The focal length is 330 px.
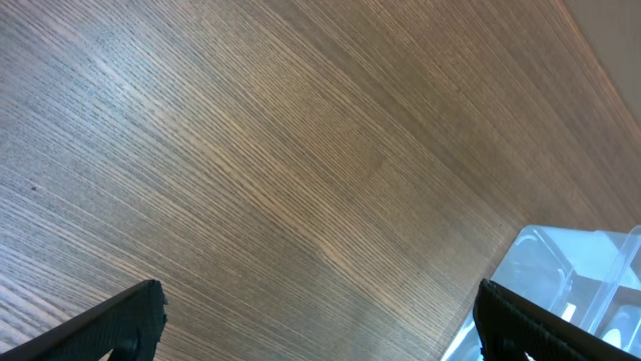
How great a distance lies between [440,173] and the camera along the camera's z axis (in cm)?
29.8

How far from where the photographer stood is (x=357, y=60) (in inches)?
10.36

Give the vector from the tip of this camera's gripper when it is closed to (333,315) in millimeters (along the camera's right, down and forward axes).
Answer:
(11, 74, 167)

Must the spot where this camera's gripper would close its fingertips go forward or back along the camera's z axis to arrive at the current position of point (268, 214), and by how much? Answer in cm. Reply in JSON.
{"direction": "forward", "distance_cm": 14.5}

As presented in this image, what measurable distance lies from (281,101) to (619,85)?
426 millimetres

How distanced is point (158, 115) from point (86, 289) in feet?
0.384

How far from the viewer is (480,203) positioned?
31.7 centimetres

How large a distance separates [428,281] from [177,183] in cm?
22.8

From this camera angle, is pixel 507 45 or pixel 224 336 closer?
pixel 224 336

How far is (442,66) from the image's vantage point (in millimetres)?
295

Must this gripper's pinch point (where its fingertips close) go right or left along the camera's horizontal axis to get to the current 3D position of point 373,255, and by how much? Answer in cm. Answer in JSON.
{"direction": "right", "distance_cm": 4.5}

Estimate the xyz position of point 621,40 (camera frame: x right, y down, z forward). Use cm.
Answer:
(35.3, -16.5, 37.9)

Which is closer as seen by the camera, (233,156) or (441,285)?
(233,156)

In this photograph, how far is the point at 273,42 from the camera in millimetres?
238

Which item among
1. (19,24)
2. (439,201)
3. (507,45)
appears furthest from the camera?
(507,45)

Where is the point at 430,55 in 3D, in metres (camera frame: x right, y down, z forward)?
(0.098, -0.112, 0.289)

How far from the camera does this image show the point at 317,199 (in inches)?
10.01

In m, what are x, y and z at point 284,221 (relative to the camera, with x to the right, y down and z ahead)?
(-0.027, 0.030, 0.245)

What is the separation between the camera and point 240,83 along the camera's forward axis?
23.0 cm

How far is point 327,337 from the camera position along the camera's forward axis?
0.261 meters

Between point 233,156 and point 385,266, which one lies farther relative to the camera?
point 385,266

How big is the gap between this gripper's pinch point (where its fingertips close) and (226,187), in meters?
0.151

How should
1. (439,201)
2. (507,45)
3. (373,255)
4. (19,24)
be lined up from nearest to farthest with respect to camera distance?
(19,24)
(373,255)
(439,201)
(507,45)

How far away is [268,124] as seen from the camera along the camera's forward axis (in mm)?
238

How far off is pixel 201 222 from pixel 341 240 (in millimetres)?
108

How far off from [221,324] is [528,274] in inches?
12.34

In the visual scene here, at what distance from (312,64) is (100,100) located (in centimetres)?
14.5
